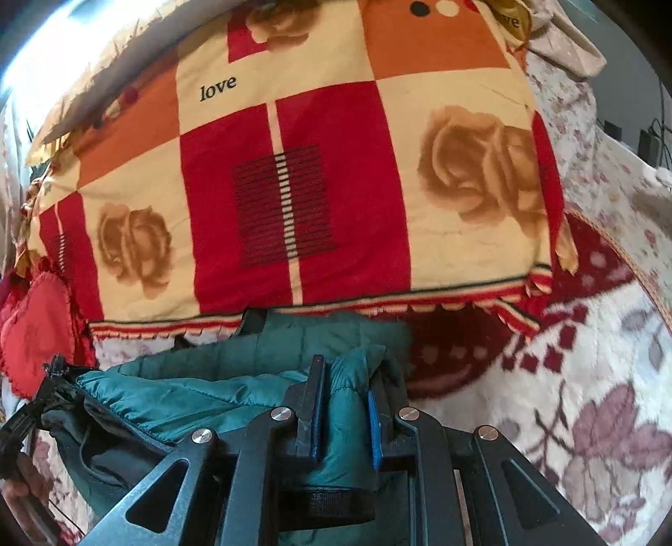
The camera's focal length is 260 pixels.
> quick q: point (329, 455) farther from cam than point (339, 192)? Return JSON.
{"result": false}
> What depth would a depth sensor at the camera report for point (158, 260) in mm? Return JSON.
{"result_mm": 316}
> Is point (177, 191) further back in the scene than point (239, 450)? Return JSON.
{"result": true}
